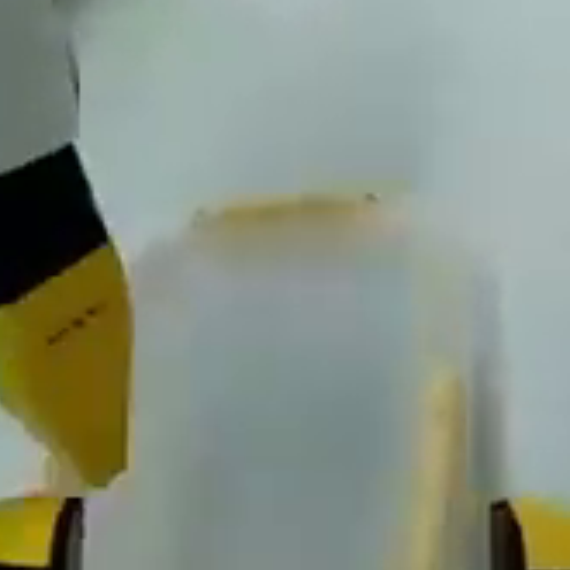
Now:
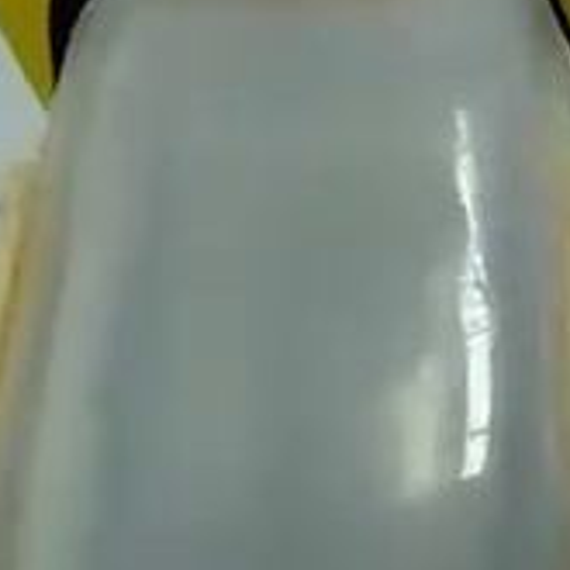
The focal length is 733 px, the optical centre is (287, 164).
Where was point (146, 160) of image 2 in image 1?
out of view
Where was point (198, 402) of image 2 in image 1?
out of view
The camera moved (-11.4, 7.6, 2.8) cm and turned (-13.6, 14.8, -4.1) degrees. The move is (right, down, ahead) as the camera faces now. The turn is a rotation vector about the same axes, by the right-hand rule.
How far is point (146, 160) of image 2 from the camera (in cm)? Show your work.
Same point in image 1: out of view, so can't triangulate
Depth by eye ≈ 14.1 cm
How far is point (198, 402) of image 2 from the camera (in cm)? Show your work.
Same point in image 1: out of view, so can't triangulate
Depth by eye ≈ 12.4 cm
